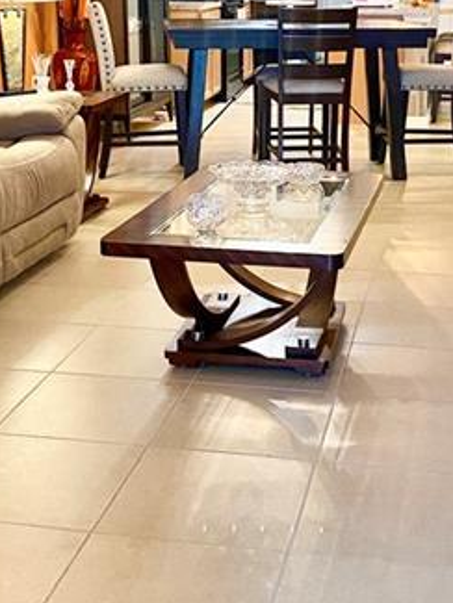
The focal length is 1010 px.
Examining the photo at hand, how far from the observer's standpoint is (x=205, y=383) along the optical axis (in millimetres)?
3067

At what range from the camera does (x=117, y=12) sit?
6.53 metres

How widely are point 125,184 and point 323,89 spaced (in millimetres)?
1248

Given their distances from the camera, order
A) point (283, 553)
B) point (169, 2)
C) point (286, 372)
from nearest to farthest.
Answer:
point (283, 553) < point (286, 372) < point (169, 2)

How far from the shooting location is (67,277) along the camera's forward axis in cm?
409

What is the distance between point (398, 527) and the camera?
230 centimetres

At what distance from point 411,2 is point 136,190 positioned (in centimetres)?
313

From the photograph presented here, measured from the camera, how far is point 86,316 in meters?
3.65

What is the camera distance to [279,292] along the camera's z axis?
3451mm

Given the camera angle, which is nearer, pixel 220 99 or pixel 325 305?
pixel 325 305

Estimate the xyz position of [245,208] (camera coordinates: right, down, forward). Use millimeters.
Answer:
(63, -297, 3191)

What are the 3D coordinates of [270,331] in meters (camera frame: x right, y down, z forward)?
(0.14, 0.09, 3.15)

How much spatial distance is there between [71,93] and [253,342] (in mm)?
1910

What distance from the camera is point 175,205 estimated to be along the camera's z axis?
3.27 metres

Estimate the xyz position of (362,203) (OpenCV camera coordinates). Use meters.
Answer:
(0.45, -0.33, 3.31)

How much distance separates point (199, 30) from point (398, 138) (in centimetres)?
127

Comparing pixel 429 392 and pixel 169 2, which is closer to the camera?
pixel 429 392

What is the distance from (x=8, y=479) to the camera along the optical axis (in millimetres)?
2539

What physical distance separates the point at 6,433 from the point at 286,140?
13.3ft

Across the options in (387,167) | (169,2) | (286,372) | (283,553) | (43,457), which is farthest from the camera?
(169,2)

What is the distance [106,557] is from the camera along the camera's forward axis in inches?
87.2

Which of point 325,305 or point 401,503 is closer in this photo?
point 401,503

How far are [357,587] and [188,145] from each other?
389cm
